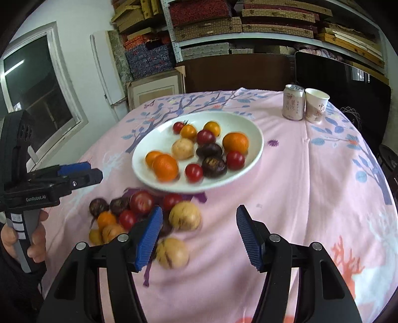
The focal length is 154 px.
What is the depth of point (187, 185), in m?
0.241
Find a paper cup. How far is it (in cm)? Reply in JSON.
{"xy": [316, 104], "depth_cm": 27.8}
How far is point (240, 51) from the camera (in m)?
0.875
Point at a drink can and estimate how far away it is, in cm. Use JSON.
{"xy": [293, 102], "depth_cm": 31.2}
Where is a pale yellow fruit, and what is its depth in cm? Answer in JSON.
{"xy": [185, 215], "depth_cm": 17.6}
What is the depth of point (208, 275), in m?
0.146
